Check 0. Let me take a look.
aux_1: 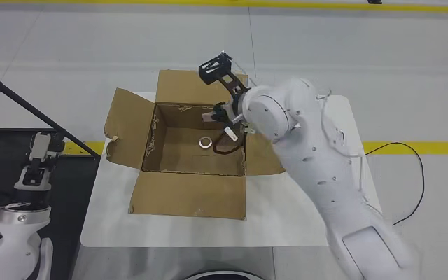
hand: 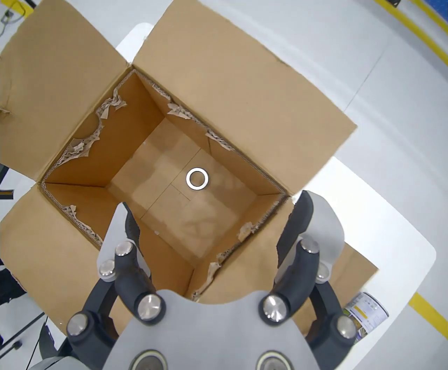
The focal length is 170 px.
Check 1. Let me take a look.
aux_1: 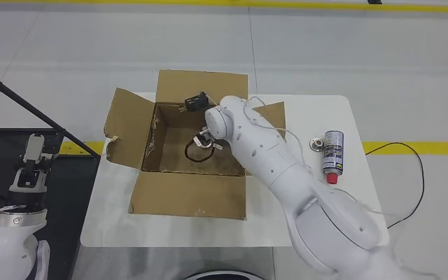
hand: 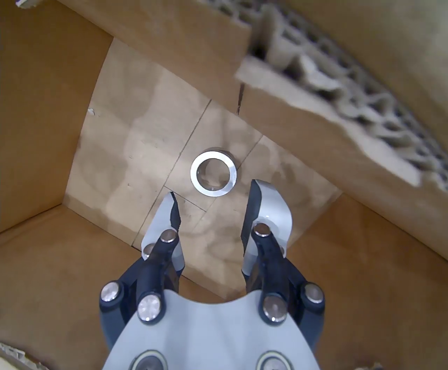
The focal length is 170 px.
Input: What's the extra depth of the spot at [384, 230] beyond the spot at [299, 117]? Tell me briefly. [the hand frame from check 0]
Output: Around 16.2 centimeters deeper.
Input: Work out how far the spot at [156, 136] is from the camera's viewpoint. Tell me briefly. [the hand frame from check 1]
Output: 18.7 centimeters, roughly.
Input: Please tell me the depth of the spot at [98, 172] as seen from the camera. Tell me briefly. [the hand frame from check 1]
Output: 21.0 centimeters, roughly.
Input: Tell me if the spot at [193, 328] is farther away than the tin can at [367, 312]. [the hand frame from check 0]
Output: no
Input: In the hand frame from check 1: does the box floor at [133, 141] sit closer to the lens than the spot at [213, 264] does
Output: yes
